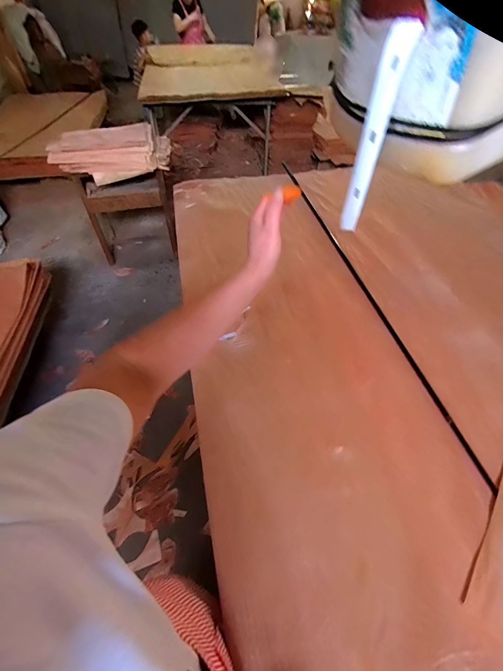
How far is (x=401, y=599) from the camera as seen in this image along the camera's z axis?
0.52 metres

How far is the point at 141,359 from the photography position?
0.36 metres

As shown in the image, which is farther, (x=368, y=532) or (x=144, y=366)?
(x=368, y=532)

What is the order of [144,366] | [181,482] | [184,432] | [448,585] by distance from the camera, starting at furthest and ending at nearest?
[184,432], [181,482], [448,585], [144,366]

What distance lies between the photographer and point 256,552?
578 millimetres

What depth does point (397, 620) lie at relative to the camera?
1.653ft

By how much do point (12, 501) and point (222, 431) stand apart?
586 mm

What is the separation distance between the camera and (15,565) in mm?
152

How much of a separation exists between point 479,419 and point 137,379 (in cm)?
80.0

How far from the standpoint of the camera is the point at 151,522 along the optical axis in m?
1.26

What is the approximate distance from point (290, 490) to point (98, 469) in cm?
50.1

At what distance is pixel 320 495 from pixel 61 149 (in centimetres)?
243.2

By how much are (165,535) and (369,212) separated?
5.201 ft

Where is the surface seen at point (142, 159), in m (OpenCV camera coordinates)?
(-0.704, -1.137, 1.933)

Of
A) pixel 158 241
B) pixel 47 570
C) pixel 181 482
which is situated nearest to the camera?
pixel 47 570

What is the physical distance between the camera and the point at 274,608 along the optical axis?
0.52 metres

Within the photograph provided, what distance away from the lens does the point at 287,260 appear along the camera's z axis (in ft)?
3.40

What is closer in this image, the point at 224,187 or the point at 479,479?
the point at 479,479

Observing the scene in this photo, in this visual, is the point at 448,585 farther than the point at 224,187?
No

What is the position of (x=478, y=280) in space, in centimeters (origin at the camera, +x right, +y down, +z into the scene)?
(84.9, -20.7, 111.9)

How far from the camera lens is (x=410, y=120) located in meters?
0.18

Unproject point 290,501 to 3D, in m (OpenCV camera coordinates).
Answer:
(0.083, 0.352, 0.635)

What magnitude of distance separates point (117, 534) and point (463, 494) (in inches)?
49.60
